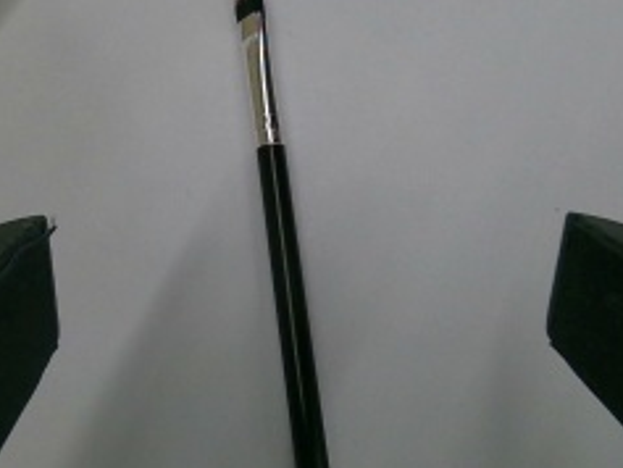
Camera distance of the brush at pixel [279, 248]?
14.5cm

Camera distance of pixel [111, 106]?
15.2cm

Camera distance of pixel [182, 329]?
13.9cm

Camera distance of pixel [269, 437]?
13.5cm

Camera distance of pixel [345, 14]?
16.4cm

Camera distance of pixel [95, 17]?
15.8cm

